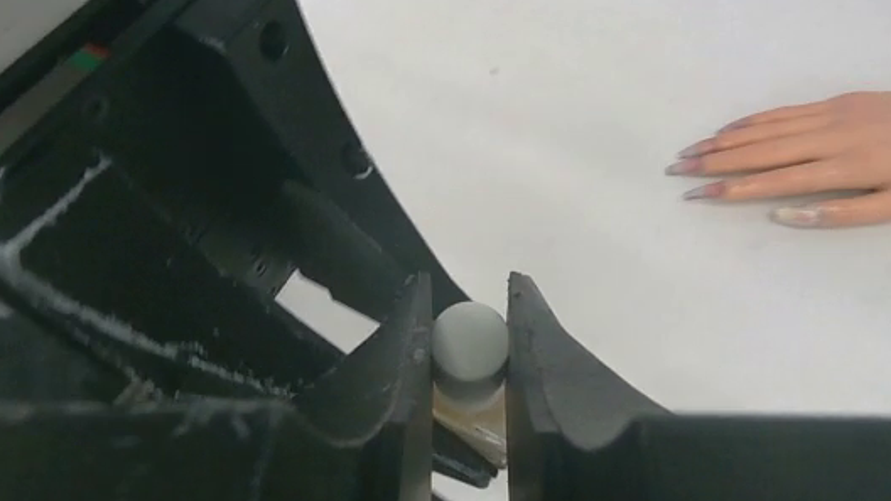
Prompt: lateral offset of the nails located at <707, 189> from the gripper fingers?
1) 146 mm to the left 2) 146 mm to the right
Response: 2

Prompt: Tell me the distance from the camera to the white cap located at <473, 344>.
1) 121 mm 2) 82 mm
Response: 1

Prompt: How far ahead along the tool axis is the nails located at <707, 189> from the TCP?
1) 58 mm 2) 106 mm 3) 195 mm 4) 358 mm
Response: 3

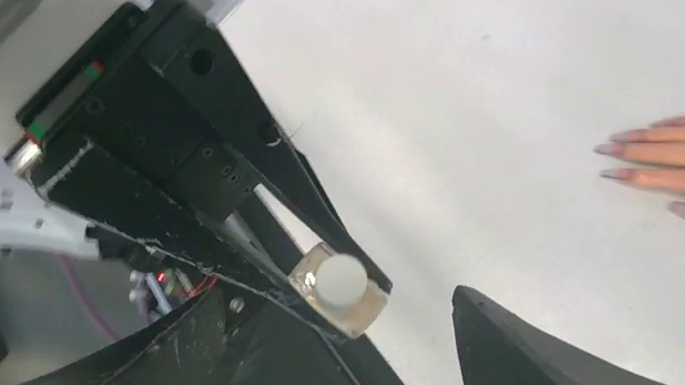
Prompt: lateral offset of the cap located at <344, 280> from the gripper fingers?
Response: 2 mm to the right

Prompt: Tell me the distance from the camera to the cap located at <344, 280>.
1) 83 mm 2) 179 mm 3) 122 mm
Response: 2

